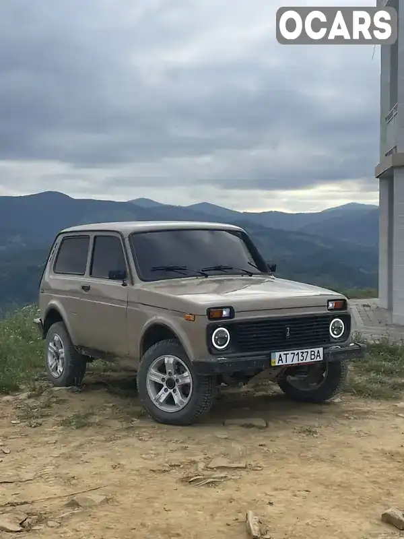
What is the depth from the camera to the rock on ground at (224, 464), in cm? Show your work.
Edge pixels: (207, 464), (246, 465)
True size across the line of sight: about 28.5 cm
Apparent size = sqrt((246 - 207)^2 + (465 - 464)^2) = 39 px
Focal length: about 680 px
Depth = focal length * true size / apparent size = 680 * 28.5 / 39 = 496.9 cm
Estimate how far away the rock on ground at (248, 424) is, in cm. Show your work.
Edge pixels: (223, 423), (267, 423)
True size across the line of sight: about 40.4 cm
Apparent size = 267 - 223 = 44 px
Depth = focal length * true size / apparent size = 680 * 40.4 / 44 = 624.4 cm
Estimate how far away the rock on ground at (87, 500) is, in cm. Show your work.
Edge pixels: (67, 502), (107, 498)
True size across the line of sight: about 25.7 cm
Apparent size = sqrt((107 - 67)^2 + (502 - 498)^2) = 40 px
Depth = focal length * true size / apparent size = 680 * 25.7 / 40 = 436.9 cm
